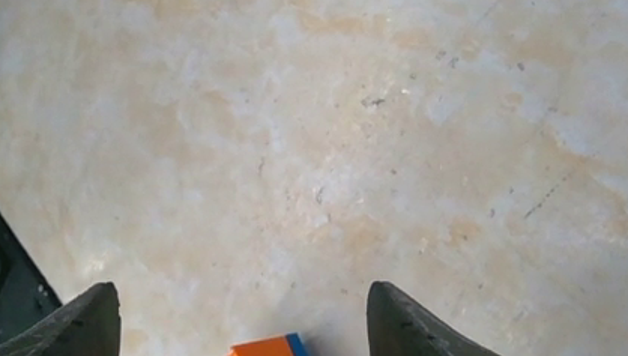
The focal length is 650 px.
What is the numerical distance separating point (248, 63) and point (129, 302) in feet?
0.528

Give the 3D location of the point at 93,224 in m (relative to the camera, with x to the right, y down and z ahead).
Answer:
(-0.142, 0.030, 0.407)

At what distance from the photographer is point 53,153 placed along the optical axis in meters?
0.434

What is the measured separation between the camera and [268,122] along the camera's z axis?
1.110 ft

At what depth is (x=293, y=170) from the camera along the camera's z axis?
328 millimetres

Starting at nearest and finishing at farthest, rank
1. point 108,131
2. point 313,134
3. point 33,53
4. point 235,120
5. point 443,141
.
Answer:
point 443,141 → point 313,134 → point 235,120 → point 108,131 → point 33,53

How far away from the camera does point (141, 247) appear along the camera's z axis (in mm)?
382

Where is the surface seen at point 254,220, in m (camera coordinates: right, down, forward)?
(-0.032, 0.022, 0.339)

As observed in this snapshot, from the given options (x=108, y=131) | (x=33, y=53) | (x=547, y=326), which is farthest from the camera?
(x=33, y=53)

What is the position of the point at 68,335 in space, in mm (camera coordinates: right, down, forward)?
(-40, 26, 102)

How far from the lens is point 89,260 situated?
407mm

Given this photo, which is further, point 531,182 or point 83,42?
point 83,42

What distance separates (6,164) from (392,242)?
312mm

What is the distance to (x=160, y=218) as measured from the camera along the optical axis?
0.376m

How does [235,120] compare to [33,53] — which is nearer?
[235,120]

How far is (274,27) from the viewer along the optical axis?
1.118ft

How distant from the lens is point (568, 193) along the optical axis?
0.853 feet

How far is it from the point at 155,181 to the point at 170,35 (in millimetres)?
86

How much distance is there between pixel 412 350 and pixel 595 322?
17.0 centimetres

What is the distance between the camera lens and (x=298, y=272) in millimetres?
323

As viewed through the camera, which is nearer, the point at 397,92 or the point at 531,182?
the point at 531,182

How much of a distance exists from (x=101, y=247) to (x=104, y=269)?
1.5cm

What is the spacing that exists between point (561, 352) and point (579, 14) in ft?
0.430
